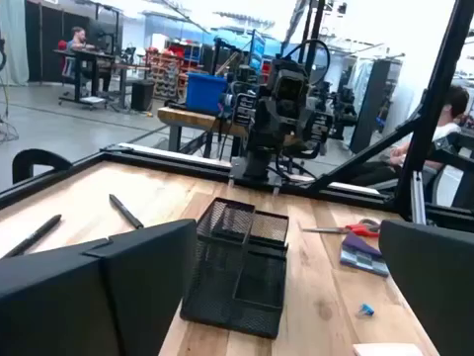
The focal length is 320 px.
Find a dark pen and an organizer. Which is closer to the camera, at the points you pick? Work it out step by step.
Dark pen: pixel (30, 242), depth: about 39.5 cm
Organizer: pixel (234, 297), depth: about 31.8 cm
Comparison: 31.8 < 39.5
Closer: organizer
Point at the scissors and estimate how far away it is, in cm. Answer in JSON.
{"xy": [365, 228], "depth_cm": 62.1}
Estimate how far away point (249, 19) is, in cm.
432.5
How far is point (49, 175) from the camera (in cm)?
57.6
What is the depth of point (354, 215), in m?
0.716
